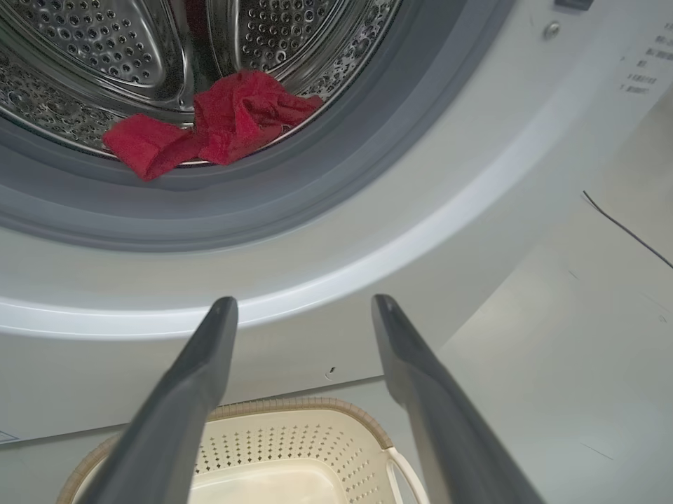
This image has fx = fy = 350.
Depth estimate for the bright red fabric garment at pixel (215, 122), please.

Somewhere near 8.8 in.

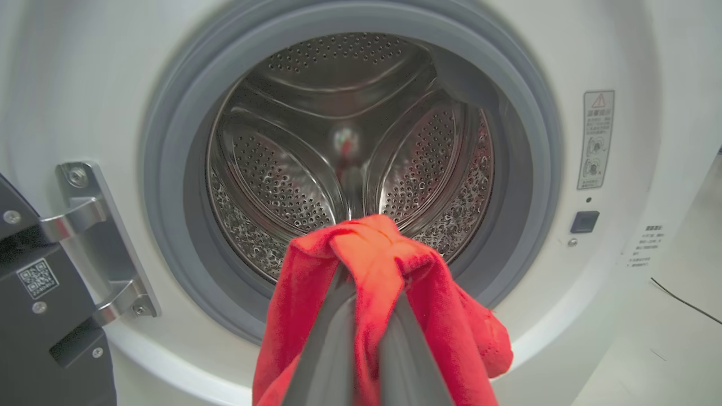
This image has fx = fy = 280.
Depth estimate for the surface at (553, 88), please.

Somewhere near 6.7 in.

